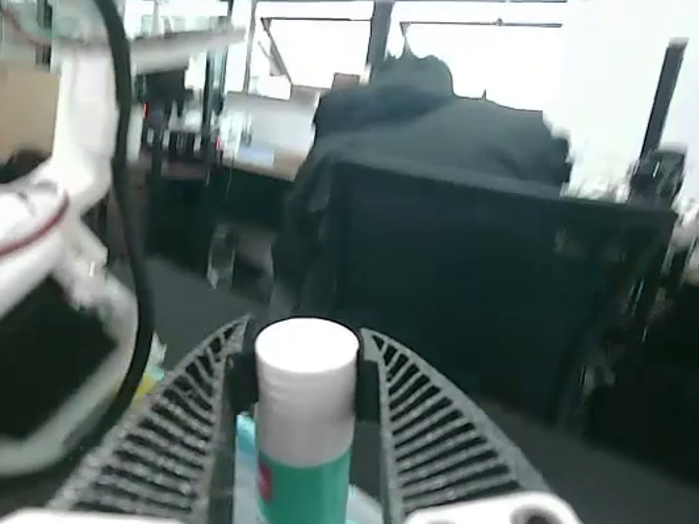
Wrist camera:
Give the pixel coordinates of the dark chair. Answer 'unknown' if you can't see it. (459, 260)
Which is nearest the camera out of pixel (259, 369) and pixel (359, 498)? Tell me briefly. Pixel (259, 369).
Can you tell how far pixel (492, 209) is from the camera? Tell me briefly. Around 694 mm.
